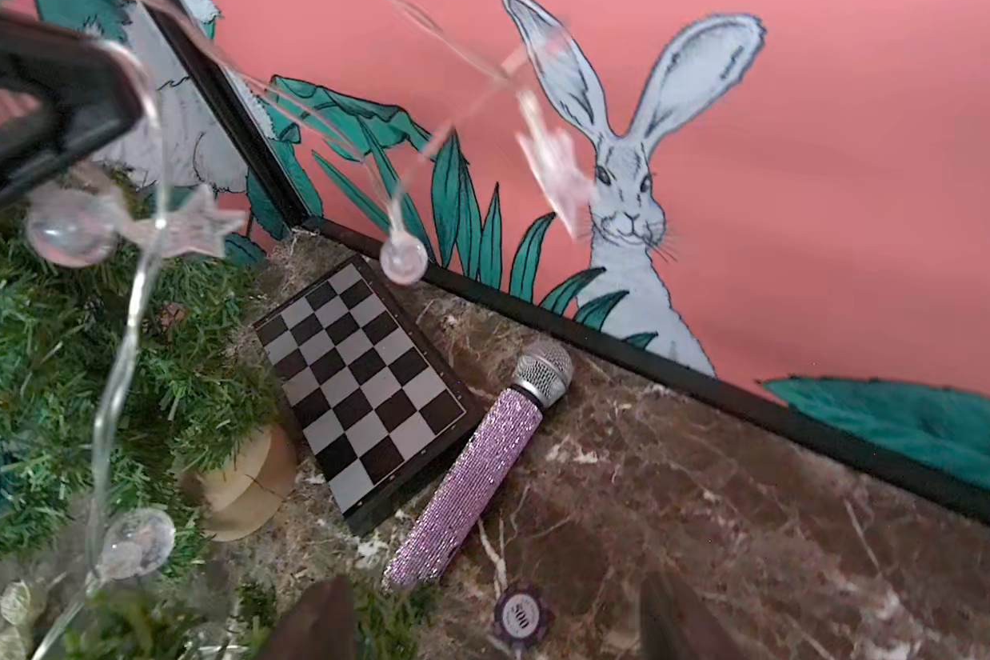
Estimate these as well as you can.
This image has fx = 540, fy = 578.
* **delta to the poker chip near (x=523, y=617) (gripper frame):** 0.9 in right; 10.7 in down; 7.4 in forward.
* **the glittery purple microphone near (x=544, y=370) approach depth from fingertips:** 12.7 in.
* **fingertips to the checkered box near (x=385, y=410):** 16.2 in.
